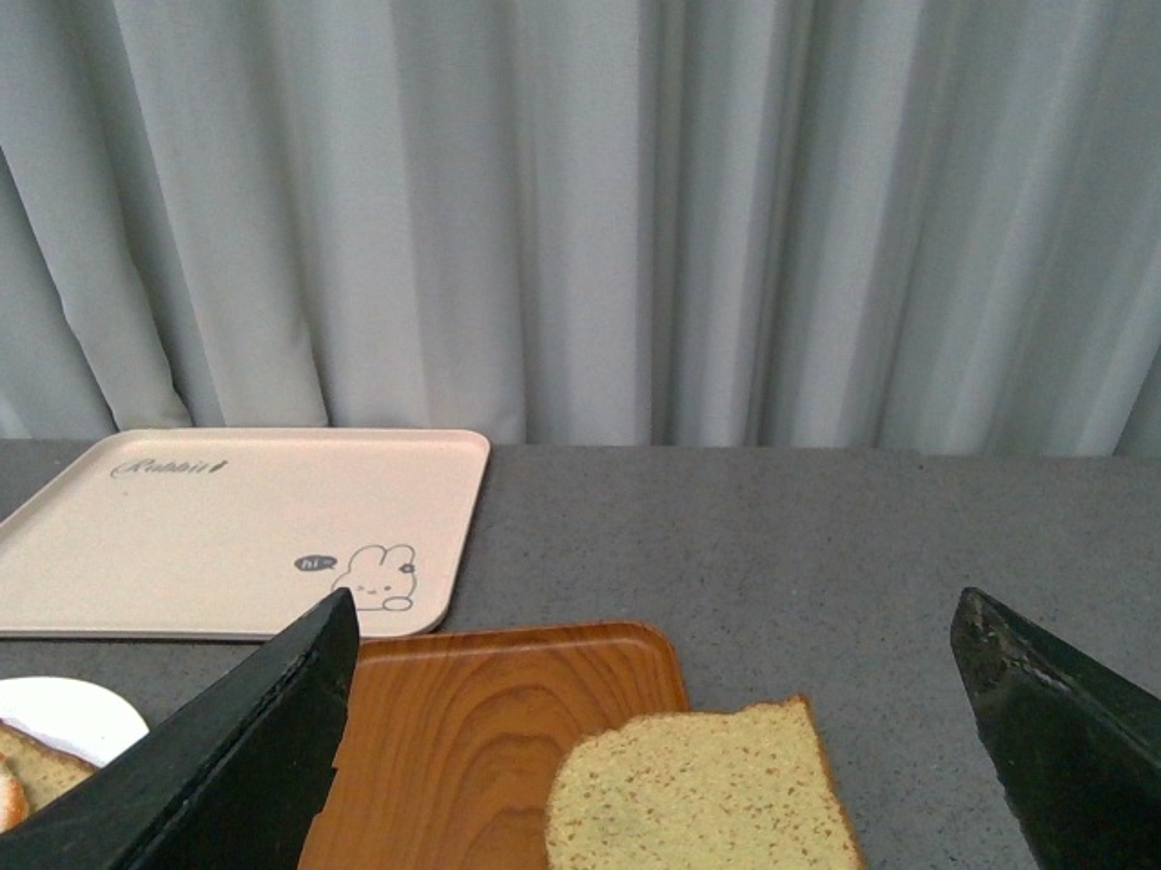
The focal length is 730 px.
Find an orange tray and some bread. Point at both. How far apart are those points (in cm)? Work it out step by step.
Orange tray: pixel (465, 724), depth ≈ 42.4 cm
Bread: pixel (672, 789), depth ≈ 35.5 cm
Offset in the image plane ≈ 11.3 cm
Depth offset = 42.4 - 35.5 = 6.9 cm
Straight-line distance = √(offset in the image plane² + depth offset²) = √(11.3² + 6.9²) = 13.2 cm
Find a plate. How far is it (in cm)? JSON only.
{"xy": [78, 716], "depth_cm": 40.1}
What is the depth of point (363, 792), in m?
0.386
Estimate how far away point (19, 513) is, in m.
0.590
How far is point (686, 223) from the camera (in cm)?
62.3
